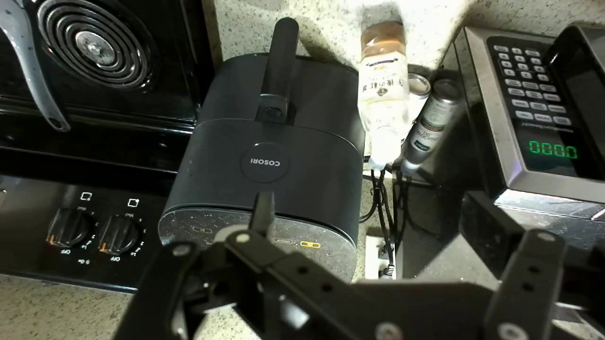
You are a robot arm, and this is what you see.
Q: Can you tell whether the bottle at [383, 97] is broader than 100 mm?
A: no
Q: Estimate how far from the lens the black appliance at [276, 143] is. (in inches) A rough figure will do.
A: 17
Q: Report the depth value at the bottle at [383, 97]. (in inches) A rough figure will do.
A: 15
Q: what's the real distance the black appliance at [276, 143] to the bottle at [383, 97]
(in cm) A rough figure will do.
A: 14
